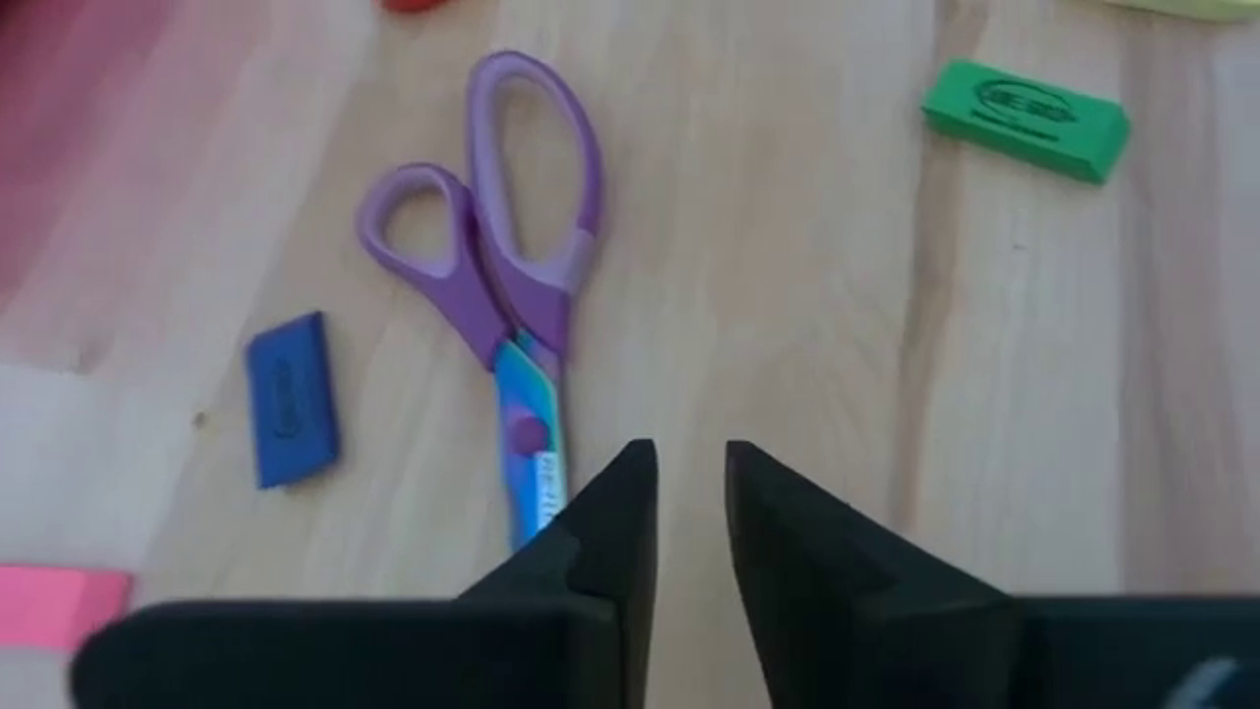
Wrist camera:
- the blue eraser width across (inches): 0.9
- camera-to-blue eraser distance (inches): 7.0
